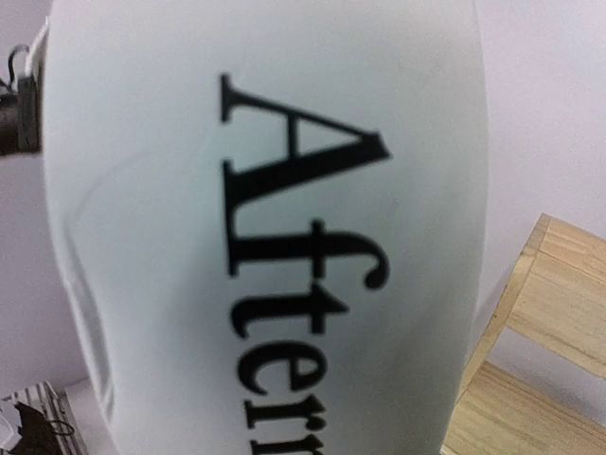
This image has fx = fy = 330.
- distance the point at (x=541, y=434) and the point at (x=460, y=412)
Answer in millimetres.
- 141mm
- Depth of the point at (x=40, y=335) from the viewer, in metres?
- 0.475m
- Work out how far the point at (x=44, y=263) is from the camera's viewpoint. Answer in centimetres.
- 44.8cm
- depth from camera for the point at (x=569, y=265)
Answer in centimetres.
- 32.9cm
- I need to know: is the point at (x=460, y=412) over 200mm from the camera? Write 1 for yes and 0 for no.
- 1
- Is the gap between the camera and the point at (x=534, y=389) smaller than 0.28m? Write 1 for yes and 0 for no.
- 0
